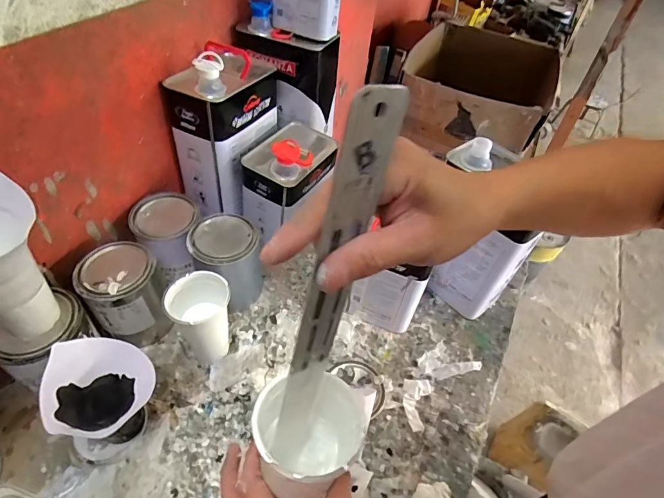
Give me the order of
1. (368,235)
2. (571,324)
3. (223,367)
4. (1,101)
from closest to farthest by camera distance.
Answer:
(368,235) → (1,101) → (223,367) → (571,324)

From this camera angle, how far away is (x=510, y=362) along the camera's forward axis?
1.521 metres

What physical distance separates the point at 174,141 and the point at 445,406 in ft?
1.960

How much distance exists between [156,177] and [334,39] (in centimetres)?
38.2

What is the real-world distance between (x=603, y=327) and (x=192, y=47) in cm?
182.0

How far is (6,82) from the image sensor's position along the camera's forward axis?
0.431m

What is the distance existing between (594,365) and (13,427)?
181.1 cm

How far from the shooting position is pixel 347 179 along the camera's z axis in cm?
18.3

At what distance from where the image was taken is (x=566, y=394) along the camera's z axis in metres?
1.466

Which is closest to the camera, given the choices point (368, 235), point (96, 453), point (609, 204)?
point (368, 235)

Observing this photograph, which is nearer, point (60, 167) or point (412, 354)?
point (60, 167)

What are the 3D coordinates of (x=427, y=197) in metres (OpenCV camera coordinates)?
(0.050, -0.027, 0.213)

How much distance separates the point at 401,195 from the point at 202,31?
590mm

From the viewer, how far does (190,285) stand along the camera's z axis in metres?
0.560

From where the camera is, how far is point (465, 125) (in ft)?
3.250

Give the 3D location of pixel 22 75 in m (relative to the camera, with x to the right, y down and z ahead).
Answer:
(-0.335, -0.188, 0.441)

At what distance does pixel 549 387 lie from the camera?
1469 millimetres

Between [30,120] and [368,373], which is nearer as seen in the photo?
[30,120]

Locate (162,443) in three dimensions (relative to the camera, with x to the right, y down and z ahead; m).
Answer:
(-0.224, 0.257, 0.536)

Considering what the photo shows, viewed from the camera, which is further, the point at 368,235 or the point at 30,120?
the point at 30,120

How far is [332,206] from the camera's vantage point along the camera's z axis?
188 millimetres

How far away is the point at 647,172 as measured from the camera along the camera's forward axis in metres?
0.315

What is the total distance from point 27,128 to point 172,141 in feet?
0.730
